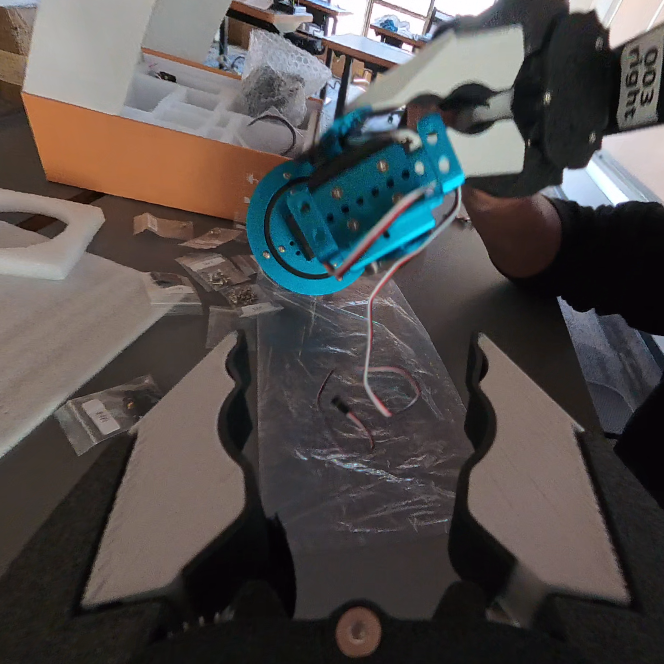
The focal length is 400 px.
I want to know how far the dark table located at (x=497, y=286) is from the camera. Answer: ~54.6 centimeters
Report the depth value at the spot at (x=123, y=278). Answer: ~38.6 centimeters
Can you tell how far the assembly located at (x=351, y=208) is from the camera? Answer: ~17.1 centimeters
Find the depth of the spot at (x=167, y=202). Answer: ~50.6 centimeters
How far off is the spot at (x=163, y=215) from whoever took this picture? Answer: ~49.5 centimeters
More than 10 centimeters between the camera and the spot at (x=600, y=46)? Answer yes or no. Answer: yes
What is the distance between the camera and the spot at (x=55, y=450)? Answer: ~25.5 centimeters
